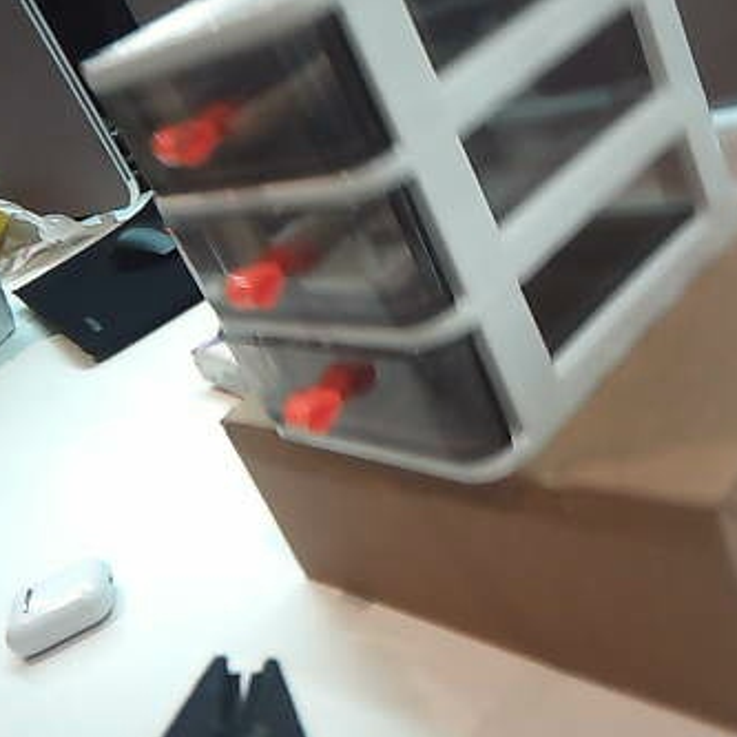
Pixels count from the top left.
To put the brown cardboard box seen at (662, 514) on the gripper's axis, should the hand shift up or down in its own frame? In the tool frame, pointing straight at the brown cardboard box seen at (662, 514) requires the gripper to move down.
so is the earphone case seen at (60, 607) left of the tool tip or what Yes.
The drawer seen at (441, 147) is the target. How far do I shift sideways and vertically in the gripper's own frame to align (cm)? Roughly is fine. The sideways and vertical offset from the gripper's axis to the drawer seen at (441, 147) is 3 cm right and 3 cm down.
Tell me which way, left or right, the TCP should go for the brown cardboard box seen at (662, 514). Right!
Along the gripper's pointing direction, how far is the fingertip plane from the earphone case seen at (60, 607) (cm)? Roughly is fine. The earphone case seen at (60, 607) is 29 cm ahead.
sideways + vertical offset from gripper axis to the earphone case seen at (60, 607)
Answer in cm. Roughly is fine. The alignment correction needed for the earphone case seen at (60, 607) in the tool frame is 14 cm left and 31 cm down.
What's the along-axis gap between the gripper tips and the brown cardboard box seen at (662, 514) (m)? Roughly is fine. 0.15 m forward.
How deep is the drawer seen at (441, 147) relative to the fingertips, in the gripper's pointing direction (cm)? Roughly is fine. The drawer seen at (441, 147): 21 cm.
